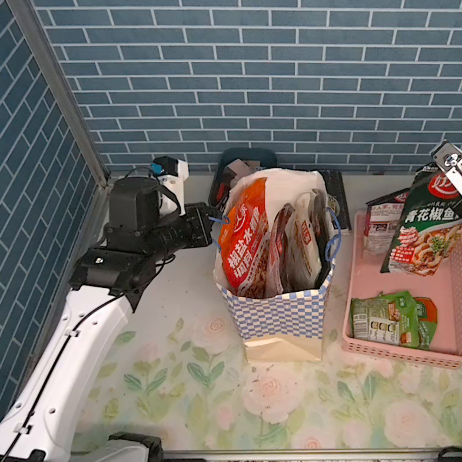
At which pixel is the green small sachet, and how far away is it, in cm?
(403, 318), 90.6 cm
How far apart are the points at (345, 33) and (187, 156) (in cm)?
55.4
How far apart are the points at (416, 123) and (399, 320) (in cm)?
52.8
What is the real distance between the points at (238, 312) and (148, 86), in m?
0.632
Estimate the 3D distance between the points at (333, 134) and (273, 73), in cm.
24.4
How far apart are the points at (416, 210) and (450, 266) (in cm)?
33.1
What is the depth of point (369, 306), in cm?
95.0
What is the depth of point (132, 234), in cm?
55.9
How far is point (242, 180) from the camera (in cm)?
85.5
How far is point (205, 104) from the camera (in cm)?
110.4
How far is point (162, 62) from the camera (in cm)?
100.9
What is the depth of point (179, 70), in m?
1.027
